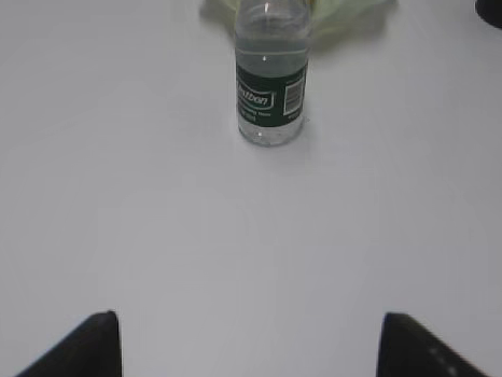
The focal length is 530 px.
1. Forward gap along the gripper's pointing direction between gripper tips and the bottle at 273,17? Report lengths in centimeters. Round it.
30 centimeters forward.
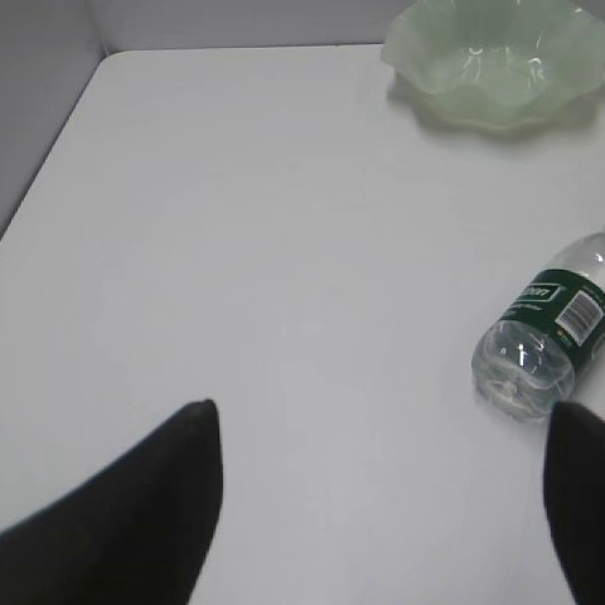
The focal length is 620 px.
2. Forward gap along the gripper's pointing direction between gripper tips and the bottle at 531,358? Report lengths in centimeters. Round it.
21 centimeters forward.
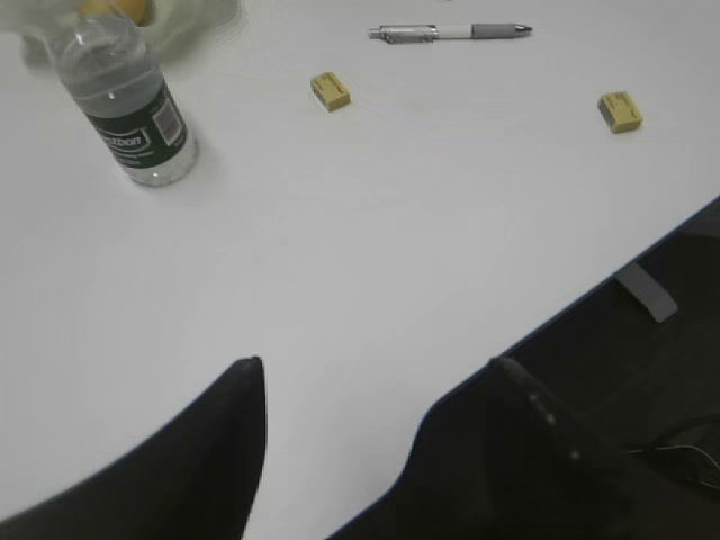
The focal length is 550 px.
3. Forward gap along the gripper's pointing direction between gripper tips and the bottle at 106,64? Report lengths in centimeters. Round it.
26 centimeters forward.
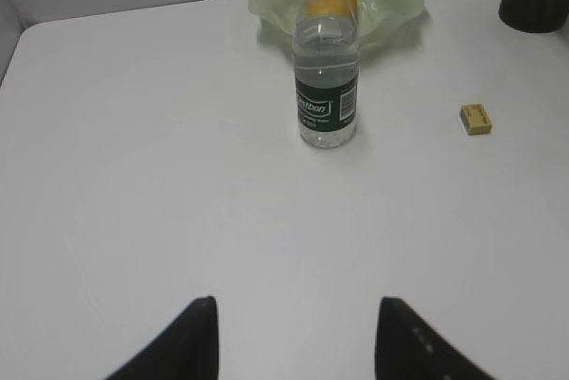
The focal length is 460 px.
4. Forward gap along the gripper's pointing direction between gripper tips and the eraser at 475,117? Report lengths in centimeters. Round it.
36 centimeters forward.
